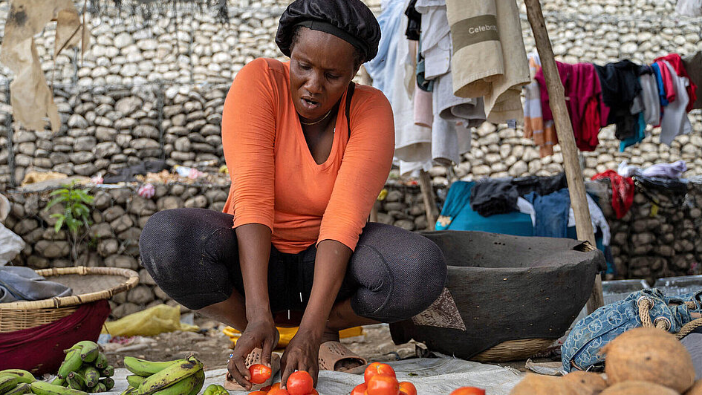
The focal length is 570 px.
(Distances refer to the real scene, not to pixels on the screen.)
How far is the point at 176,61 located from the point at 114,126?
1.66 m

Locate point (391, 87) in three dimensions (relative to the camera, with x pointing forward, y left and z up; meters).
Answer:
(4.46, -0.31, 0.85)

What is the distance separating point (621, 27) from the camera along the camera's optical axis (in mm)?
10867

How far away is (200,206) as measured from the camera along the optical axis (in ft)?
19.7

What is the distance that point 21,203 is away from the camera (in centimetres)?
544

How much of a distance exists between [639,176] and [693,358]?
19.7 ft

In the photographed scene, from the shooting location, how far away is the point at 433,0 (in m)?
3.37

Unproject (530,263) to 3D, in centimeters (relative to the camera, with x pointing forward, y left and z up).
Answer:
(289, -90, -34)

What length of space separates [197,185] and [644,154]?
8161 mm

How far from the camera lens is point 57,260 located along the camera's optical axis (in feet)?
18.0

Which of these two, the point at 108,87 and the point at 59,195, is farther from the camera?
the point at 108,87

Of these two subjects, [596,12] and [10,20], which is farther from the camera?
[596,12]

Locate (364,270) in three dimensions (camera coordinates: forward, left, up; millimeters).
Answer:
(2009, -47, -260)

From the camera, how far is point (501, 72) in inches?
114

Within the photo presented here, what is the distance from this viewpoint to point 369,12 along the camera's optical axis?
6.63ft

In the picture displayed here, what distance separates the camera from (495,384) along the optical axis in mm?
1929

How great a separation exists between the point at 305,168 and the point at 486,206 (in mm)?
3175

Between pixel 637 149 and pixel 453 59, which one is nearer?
pixel 453 59

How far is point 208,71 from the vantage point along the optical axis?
32.3 feet

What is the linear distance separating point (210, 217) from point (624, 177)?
5823 millimetres

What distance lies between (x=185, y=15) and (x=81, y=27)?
6301 mm

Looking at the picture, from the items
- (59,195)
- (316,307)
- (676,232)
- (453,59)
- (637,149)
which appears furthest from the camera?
(637,149)

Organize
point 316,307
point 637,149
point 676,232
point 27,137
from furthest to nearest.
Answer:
point 637,149, point 27,137, point 676,232, point 316,307
